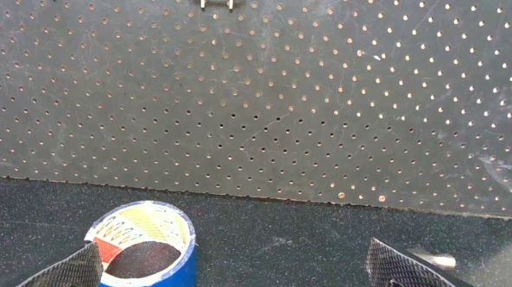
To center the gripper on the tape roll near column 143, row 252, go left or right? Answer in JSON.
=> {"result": "left"}
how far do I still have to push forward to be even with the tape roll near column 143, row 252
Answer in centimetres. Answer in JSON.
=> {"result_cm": 12.5}
